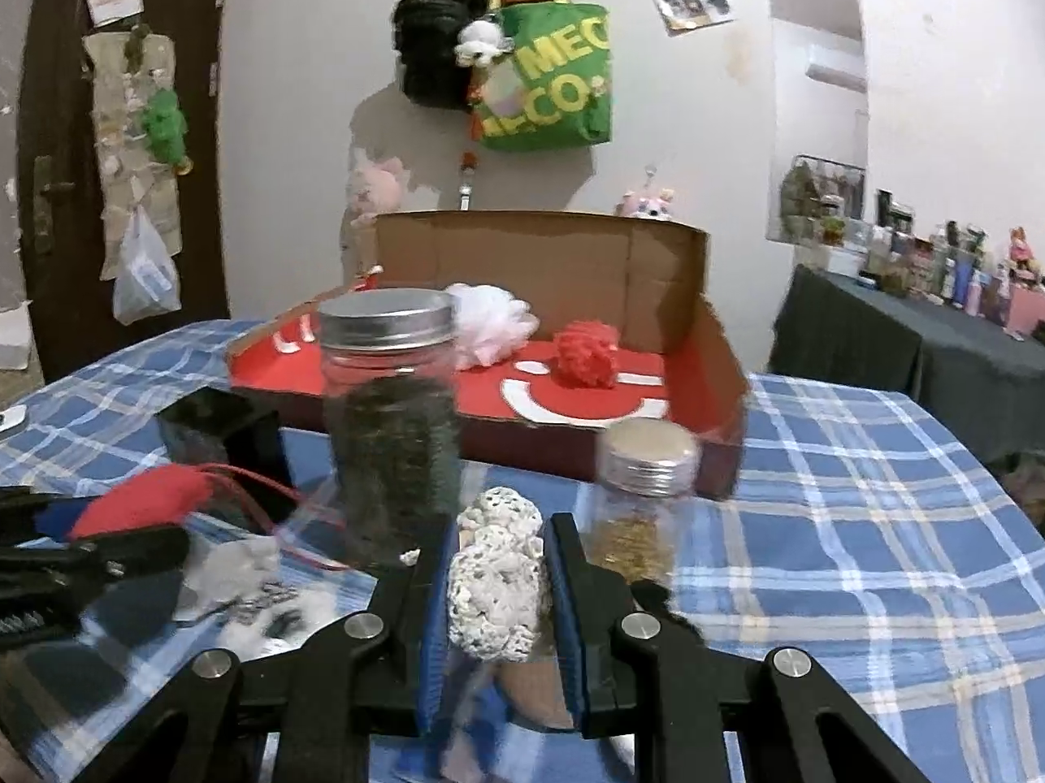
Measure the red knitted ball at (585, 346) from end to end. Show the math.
True span ~ 5.8 cm
Edges: (585, 321), (585, 388)
Apparent span = 388 - 321 = 67 px
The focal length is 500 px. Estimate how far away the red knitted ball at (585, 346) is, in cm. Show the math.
Distance = focal length * true span / apparent span = 500 * 5.8 / 67 = 43.3 cm
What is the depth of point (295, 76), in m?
1.259
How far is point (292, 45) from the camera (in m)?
1.216
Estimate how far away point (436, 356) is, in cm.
18.6
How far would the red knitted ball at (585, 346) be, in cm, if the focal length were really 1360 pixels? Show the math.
Distance = focal length * true span / apparent span = 1360 * 5.8 / 67 = 117.7 cm
